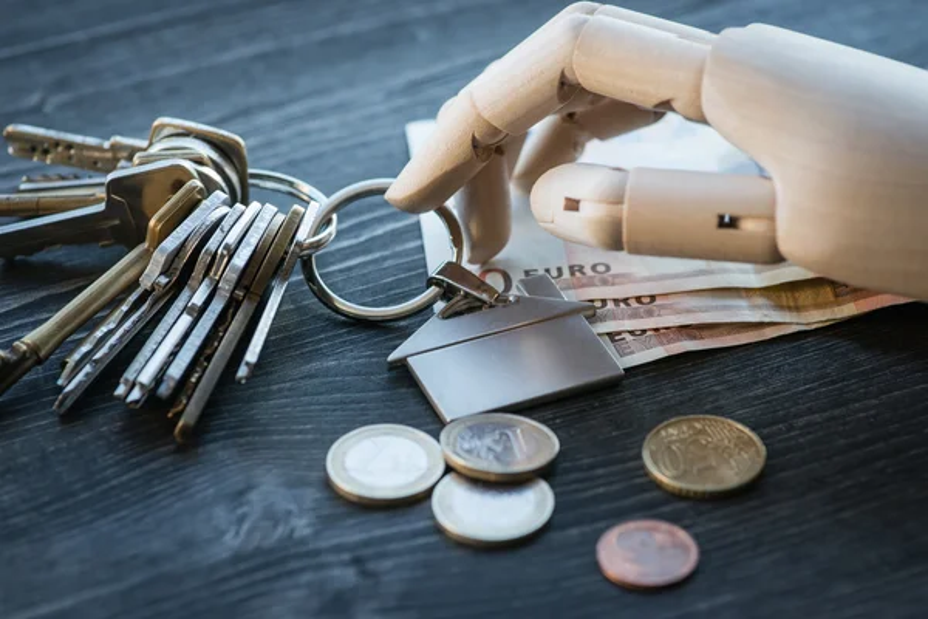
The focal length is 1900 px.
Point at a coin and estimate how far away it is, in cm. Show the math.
Location: (702, 455)
Edges: (642, 454), (766, 457)
Size in the image = sqrt((766 - 642)^2 + (457 - 454)^2) = 124 px
Actual size: about 2.4 cm
Depth = focal length * actual size / size in the image = 1900 * 2.4 / 124 = 36.8 cm
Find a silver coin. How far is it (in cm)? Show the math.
Location: (491, 509)
Edges: (432, 509), (552, 511)
Size in the image = sqrt((552 - 432)^2 + (511 - 509)^2) = 120 px
Actual size: about 2.3 cm
Depth = focal length * actual size / size in the image = 1900 * 2.3 / 120 = 36.4 cm
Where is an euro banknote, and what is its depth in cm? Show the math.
Location: (741, 307)
Edges: (593, 319), (905, 297)
Size in the image = sqrt((905 - 593)^2 + (319 - 297)^2) = 313 px
Actual size: about 6.9 cm
Depth = focal length * actual size / size in the image = 1900 * 6.9 / 313 = 41.9 cm
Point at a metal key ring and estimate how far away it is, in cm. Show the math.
Location: (362, 308)
Edges: (303, 268), (463, 245)
Size in the image = sqrt((463 - 303)^2 + (268 - 245)^2) = 162 px
Actual size: about 3.6 cm
Depth = focal length * actual size / size in the image = 1900 * 3.6 / 162 = 42.2 cm
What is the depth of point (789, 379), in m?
0.40
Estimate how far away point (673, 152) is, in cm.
48.5
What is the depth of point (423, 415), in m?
0.39
